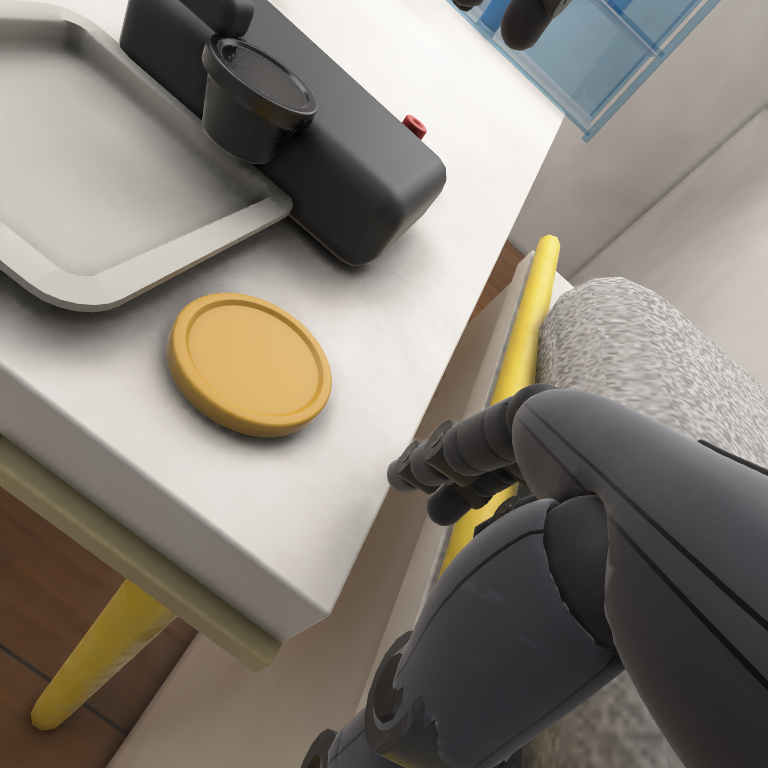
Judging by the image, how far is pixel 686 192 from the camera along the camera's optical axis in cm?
241.8

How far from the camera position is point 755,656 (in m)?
0.050

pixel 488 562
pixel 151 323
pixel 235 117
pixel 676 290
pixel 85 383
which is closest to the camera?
pixel 488 562

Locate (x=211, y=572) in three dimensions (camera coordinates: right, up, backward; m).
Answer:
(-0.067, -0.073, -0.193)

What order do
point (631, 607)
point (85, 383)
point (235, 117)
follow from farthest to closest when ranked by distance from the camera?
point (235, 117)
point (85, 383)
point (631, 607)

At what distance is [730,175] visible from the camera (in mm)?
2117

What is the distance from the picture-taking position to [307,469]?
21.3 cm

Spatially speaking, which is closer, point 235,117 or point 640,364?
point 235,117

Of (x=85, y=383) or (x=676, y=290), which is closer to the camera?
(x=85, y=383)

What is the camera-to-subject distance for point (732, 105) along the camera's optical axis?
2373 mm

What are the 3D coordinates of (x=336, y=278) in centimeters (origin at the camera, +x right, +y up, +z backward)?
(-3.0, 6.6, -31.1)

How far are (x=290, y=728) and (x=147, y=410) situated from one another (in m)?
0.224

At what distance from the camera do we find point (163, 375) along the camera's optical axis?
19.9 cm

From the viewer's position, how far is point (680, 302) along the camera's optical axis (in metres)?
1.712

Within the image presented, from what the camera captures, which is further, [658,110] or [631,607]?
[658,110]

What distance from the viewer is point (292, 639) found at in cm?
40.5

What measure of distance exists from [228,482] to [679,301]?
6.261 feet

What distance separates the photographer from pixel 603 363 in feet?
1.041

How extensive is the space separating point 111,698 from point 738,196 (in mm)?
2440

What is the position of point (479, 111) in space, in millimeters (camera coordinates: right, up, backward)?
(167, 477, -868)

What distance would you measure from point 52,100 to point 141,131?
42mm

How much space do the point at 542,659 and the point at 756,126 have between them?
3008 mm

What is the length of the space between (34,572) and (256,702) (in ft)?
2.010
